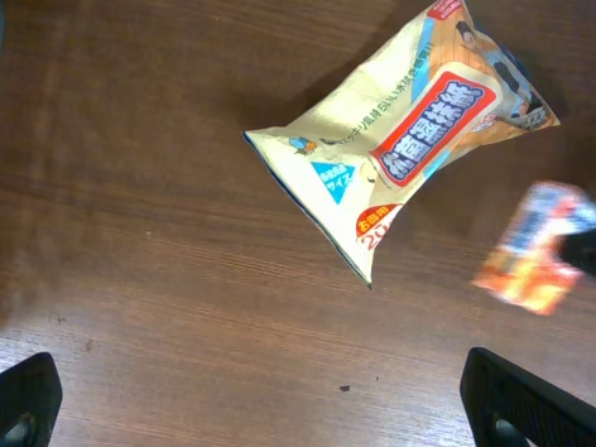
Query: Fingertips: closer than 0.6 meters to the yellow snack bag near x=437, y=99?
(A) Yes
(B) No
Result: (A)
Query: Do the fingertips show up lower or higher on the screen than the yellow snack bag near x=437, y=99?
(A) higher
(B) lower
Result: (B)
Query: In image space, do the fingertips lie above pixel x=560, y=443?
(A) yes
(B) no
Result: (A)
